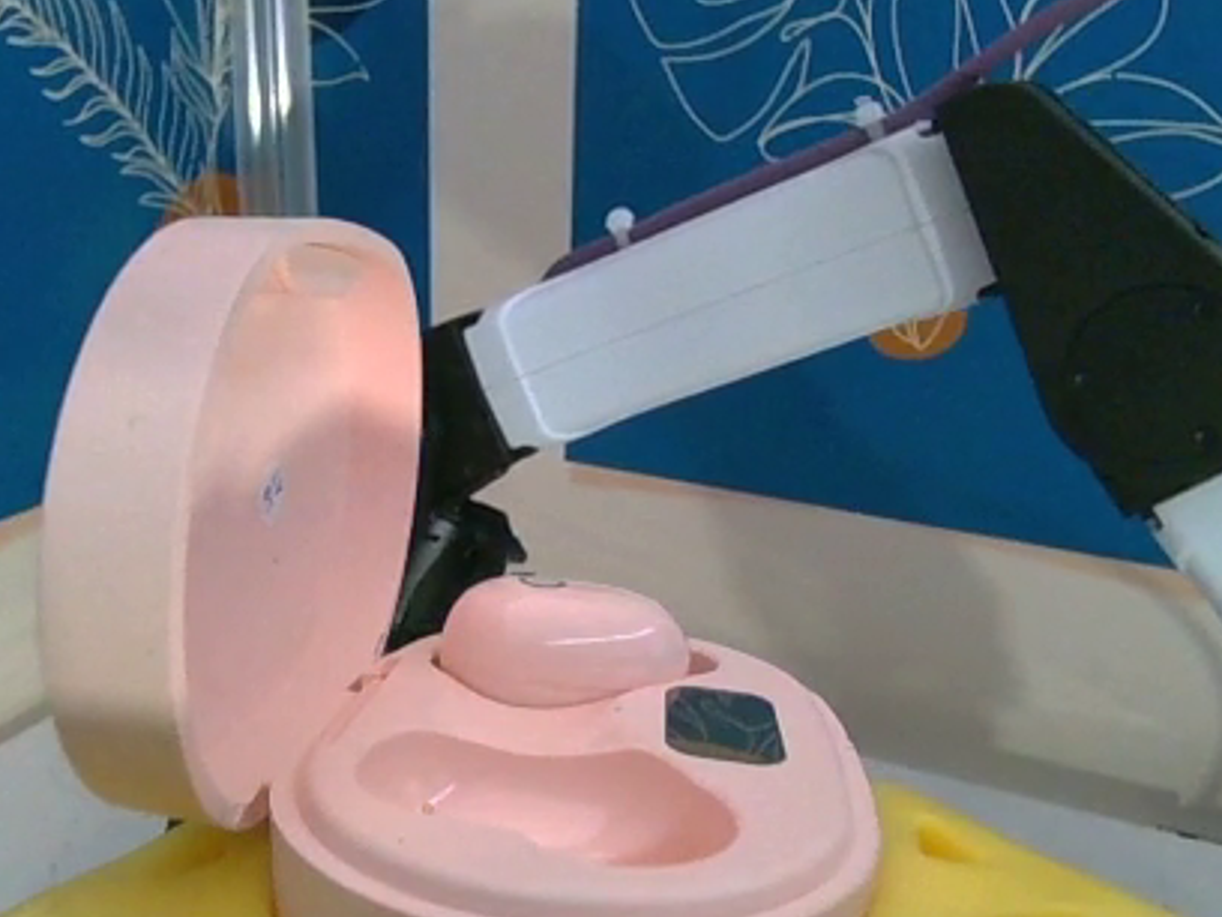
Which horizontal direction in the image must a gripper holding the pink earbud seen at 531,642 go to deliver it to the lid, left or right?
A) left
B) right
A)
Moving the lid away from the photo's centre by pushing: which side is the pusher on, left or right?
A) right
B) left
A)
